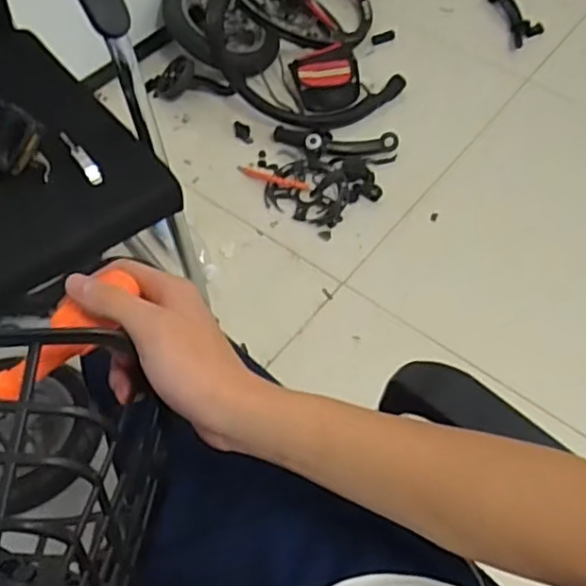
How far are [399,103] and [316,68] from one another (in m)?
0.209

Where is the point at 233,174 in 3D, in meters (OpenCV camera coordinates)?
(-0.128, -0.256, 1.427)

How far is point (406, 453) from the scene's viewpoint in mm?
340

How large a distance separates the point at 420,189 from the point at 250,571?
3.616 ft

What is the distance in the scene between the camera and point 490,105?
59.56 inches

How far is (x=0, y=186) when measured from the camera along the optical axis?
0.778m

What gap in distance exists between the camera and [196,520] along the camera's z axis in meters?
0.476

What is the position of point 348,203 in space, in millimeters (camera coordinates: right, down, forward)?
(115, -186, 1375)

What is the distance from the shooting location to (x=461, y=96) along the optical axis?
5.024 feet

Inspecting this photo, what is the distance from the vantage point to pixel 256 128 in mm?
1501

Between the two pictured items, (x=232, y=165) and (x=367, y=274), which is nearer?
(x=367, y=274)

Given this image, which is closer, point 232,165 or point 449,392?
point 449,392

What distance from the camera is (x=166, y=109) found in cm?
152.8

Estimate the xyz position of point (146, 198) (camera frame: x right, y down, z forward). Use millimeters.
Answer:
(-176, -115, 797)

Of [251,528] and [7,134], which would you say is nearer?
[251,528]

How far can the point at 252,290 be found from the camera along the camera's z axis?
1269mm

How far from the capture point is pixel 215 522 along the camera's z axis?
0.473 metres

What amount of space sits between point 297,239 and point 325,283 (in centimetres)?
12.3

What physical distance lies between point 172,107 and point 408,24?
2.157ft

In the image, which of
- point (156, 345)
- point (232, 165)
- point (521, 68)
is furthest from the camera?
point (521, 68)

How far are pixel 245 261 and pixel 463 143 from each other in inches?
22.36

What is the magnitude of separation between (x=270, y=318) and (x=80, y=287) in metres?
0.890

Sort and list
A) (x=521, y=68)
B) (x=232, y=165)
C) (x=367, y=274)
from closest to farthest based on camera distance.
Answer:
(x=367, y=274)
(x=232, y=165)
(x=521, y=68)
